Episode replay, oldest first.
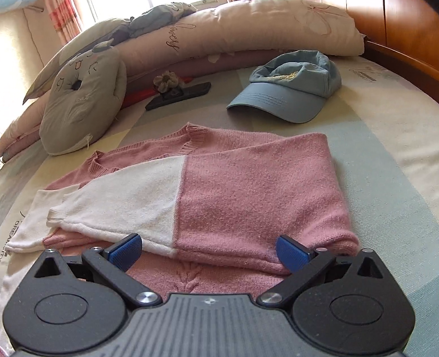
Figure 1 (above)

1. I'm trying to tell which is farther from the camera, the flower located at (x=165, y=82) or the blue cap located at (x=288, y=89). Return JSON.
{"estimate": "flower"}
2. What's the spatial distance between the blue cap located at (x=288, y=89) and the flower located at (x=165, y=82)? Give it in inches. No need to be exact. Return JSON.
{"estimate_in": 11}
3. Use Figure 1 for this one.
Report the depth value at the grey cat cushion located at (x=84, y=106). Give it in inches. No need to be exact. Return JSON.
{"estimate_in": 16}
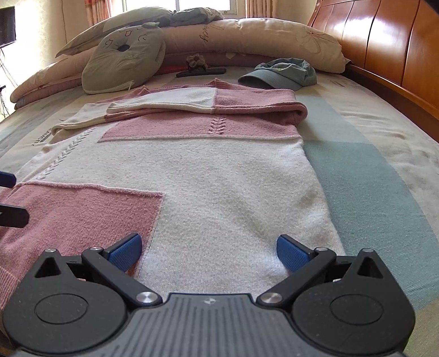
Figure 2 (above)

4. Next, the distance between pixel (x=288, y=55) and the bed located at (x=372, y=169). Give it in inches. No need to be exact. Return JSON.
{"estimate_in": 26}
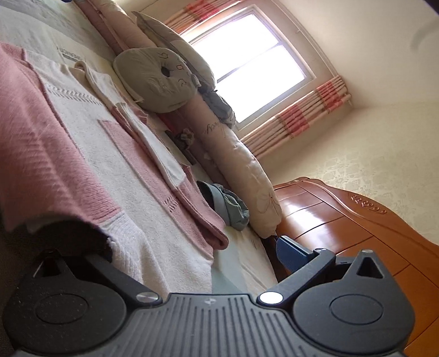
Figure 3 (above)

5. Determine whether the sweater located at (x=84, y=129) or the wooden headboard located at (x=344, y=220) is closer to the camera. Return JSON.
{"estimate": "sweater"}
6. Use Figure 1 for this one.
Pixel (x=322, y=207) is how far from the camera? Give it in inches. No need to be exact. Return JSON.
{"estimate_in": 6}
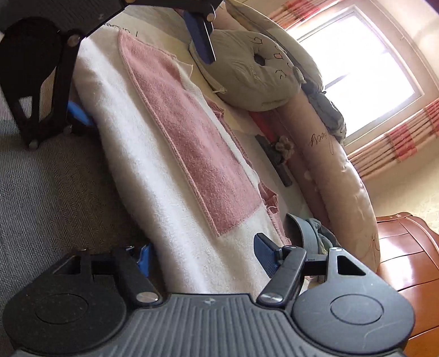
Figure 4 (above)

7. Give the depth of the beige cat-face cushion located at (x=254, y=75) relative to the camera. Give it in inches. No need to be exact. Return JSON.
{"estimate_in": 20}
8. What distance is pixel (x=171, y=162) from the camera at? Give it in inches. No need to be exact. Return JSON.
{"estimate_in": 7}
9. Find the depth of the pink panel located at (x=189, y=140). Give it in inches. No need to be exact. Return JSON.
{"estimate_in": 8}
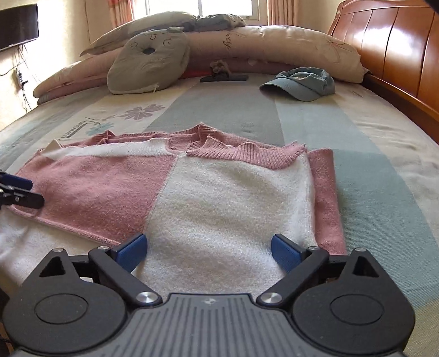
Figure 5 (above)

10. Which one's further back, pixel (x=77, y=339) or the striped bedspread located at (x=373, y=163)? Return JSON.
{"estimate": "striped bedspread located at (x=373, y=163)"}
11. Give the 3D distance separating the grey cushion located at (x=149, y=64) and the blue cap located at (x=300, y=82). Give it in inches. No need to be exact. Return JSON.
{"estimate_in": 19}
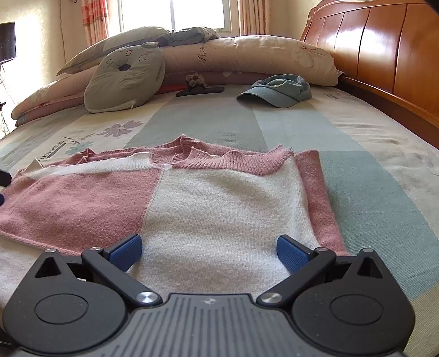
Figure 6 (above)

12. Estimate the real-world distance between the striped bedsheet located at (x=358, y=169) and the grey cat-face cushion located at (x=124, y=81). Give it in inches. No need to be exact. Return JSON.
{"estimate_in": 28}
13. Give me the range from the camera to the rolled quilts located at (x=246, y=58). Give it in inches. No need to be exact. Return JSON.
{"estimate_in": 29}
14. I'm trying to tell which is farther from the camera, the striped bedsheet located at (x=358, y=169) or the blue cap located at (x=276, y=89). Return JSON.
{"estimate": "blue cap"}
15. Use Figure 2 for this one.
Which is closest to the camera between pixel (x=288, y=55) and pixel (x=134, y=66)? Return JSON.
{"estimate": "pixel (x=134, y=66)"}
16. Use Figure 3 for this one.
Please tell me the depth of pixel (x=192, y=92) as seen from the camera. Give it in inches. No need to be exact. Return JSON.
{"estimate_in": 31}
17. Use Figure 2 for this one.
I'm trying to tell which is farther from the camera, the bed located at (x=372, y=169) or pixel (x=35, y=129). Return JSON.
{"estimate": "pixel (x=35, y=129)"}
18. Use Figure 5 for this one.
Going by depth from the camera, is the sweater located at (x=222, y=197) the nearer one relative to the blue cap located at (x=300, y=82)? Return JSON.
{"estimate": true}
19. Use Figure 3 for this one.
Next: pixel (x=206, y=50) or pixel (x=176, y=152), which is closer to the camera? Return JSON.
{"estimate": "pixel (x=176, y=152)"}
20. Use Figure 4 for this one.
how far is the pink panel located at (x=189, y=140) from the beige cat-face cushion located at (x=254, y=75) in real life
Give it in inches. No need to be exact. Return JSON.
{"estimate_in": 15}
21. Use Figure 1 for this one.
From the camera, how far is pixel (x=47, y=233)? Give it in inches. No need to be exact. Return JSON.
{"estimate_in": 9}
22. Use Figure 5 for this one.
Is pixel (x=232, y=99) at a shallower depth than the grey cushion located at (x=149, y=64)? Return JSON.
{"estimate": true}
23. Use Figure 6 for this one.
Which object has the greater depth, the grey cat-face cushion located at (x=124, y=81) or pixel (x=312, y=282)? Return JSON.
{"estimate": "grey cat-face cushion located at (x=124, y=81)"}
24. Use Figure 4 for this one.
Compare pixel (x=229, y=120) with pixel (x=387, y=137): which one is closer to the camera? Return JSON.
{"estimate": "pixel (x=229, y=120)"}
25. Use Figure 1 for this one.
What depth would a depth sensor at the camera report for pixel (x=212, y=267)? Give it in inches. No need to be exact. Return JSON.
{"estimate_in": 6}
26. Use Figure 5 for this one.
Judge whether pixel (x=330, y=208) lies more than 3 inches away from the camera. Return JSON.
{"estimate": true}
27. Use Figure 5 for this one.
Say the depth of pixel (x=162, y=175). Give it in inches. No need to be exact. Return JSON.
{"estimate_in": 8}
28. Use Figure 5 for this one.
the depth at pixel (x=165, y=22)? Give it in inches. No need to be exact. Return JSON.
{"estimate_in": 29}
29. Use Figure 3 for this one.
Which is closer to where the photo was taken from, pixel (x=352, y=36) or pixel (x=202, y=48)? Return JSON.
{"estimate": "pixel (x=352, y=36)"}
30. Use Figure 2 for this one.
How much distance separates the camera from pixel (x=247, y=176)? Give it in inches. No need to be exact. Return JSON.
{"estimate_in": 8}
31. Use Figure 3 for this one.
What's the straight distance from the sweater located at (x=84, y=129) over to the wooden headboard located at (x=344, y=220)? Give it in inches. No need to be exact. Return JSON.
{"estimate_in": 44}
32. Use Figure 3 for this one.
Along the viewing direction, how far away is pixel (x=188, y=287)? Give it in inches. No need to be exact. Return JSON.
{"estimate_in": 8}
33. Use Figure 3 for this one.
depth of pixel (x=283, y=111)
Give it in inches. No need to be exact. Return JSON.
{"estimate_in": 98}
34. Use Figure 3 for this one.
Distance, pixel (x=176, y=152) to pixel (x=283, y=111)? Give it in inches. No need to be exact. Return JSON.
{"estimate_in": 86}
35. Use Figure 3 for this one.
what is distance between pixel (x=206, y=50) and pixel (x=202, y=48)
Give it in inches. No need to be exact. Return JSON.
{"estimate_in": 3}
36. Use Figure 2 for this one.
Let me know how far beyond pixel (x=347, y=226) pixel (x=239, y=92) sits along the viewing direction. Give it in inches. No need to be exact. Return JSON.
{"estimate_in": 10}
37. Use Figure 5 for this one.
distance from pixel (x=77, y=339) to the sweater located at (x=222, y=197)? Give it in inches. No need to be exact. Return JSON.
{"estimate_in": 6}
